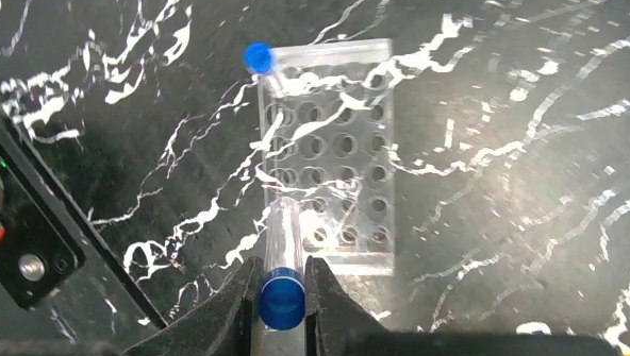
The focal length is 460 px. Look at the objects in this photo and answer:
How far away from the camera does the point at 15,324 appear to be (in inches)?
13.92

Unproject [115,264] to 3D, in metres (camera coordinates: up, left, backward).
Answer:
(-0.064, 0.147, -0.334)

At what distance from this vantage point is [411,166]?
0.956ft

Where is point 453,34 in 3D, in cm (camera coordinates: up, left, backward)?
(8.5, -8.3, -28.2)

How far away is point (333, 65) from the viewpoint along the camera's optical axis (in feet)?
0.963

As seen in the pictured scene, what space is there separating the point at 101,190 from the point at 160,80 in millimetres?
91

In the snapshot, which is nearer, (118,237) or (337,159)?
(337,159)

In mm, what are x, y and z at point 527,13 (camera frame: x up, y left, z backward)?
(95, -123, -274)

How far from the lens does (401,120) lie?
0.291 m

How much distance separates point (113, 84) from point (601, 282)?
343mm

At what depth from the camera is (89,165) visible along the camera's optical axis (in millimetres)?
331

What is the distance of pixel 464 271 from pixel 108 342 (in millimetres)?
266

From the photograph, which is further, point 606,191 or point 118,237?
point 118,237

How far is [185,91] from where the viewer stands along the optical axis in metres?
0.314

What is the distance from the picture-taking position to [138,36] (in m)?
0.317

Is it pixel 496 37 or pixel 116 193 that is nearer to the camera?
pixel 496 37

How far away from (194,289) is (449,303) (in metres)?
0.176

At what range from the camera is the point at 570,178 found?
276 mm

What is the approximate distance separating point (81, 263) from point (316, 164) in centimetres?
19.4

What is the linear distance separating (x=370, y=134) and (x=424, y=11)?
0.260 feet

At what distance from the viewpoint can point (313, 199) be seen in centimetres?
30.2
